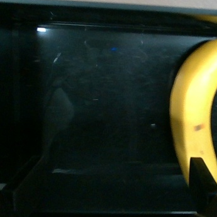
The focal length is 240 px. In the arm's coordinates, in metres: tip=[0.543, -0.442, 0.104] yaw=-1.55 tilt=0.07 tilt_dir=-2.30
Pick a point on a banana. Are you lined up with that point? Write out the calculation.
Banana: at (197, 107)
Spot straight below the gripper: (118, 121)
Gap right in the image ≈ 0.075 m
Gap up in the image ≈ 0.024 m
Image right, in the arm's axes = (cos(yaw), sin(yaw)) = (cos(-1.55), sin(-1.55)) = (0.021, -1.000)
Image up, in the arm's axes = (-sin(yaw), cos(yaw)) = (1.000, 0.021)
Move = gap right × image right + gap up × image up = 0.075 × (0.021, -1.000) + 0.024 × (1.000, 0.021) = (0.026, -0.074) m
Target = tip + move = (0.543, -0.442) + (0.026, -0.074) = (0.569, -0.516) m
Length of the move = √(0.026² + (-0.074)²) = 0.078 m
Lined up (within 0.02 m)? 0.078 ≥ 0.02, so no
